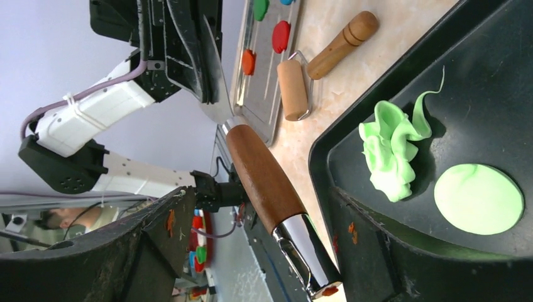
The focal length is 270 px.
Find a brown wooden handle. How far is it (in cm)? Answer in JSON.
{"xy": [359, 29], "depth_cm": 31.0}
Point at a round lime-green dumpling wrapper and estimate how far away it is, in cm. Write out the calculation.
Position in the image: (478, 195)
Opposite edges: (470, 232), (487, 166)
Apparent span = √((487 - 470)² + (232 - 166)²) = 68 px
Actual span ≈ 5.7 cm
Depth = focal length · actual span / apparent span = 270 · 5.7 / 68 = 22.6 cm
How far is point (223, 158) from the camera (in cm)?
86.9
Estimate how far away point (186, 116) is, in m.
0.87
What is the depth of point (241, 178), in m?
0.16
